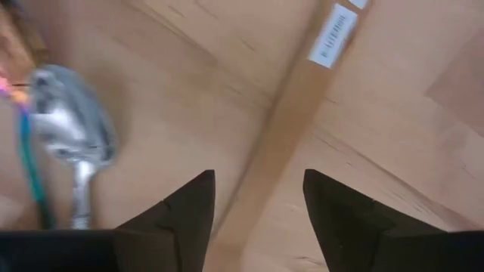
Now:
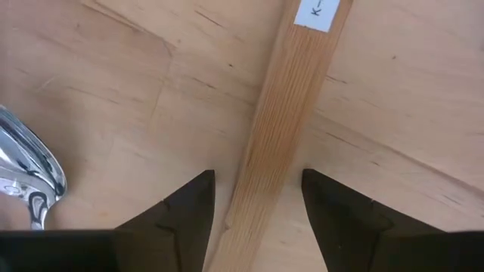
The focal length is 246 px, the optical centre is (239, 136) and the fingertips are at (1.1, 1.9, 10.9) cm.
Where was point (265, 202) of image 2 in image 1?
[268, 186]
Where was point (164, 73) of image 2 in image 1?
[206, 78]
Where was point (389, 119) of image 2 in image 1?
[362, 132]
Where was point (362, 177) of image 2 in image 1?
[340, 173]
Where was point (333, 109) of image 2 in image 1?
[325, 120]
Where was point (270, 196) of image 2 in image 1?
[272, 182]
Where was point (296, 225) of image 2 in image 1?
[290, 205]
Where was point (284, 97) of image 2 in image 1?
[294, 109]
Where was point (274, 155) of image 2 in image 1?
[280, 150]
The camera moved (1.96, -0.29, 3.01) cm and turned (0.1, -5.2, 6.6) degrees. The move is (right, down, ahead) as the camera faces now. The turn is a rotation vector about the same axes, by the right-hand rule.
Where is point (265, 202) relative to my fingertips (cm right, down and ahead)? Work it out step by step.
In image 1: (268, 186)
Lens distortion: small
Without the rotation = (268, 186) rotated by (-0.1, 5.2, -6.6) degrees = (297, 182)
Shift in x = 297 - 265 = 32 px
Pixels from centre = 297 - 239 = 58 px
Depth = (focal length · move right - pixels from centre · move ahead) / shift = (246 · 1.96 - 58 · 3.01) / 32 = (482.16 - 174.58) / 32 = 307.58 / 32 = 9.6 cm
Right of the camera = (x - centre x) · depth / focal length = (265 - 239) · 9.6 / 246 = 1.0 cm
Down from the camera = (y - centre y) · depth / focal length = (202 - 136) · 9.6 / 246 = 2.6 cm
From the fingertips = (right, down, depth) - fingertips = (1.0, 2.6, 9.6) - (1.1, 1.9, 10.9) = (-0.1, 0.7, -1.3) cm
Is that point where the fingertips would close? yes
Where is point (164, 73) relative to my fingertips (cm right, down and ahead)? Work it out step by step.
In image 1: (206, 78)
Lens distortion: small
Without the rotation = (206, 78) rotated by (-0.1, 5.2, -6.6) degrees = (222, 82)
Shift in x = 222 - 164 = 58 px
Pixels from centre = 222 - 239 = -17 px
Depth = (focal length · move right - pixels from centre · move ahead) / shift = (246 · 1.96 - (-17) · 3.01) / 58 = (482.16 - (-51.17)) / 58 = 533.33 / 58 = 9.2 cm
Right of the camera = (x - centre x) · depth / focal length = (164 - 239) · 9.2 / 246 = -2.8 cm
Down from the camera = (y - centre y) · depth / focal length = (73 - 136) · 9.2 / 246 = -2.4 cm
From the fingertips = (right, down, depth) - fingertips = (-2.8, -2.4, 9.2) - (1.1, 1.9, 10.9) = (-3.9, -4.3, -1.7) cm
Is that point where the fingertips would close? no
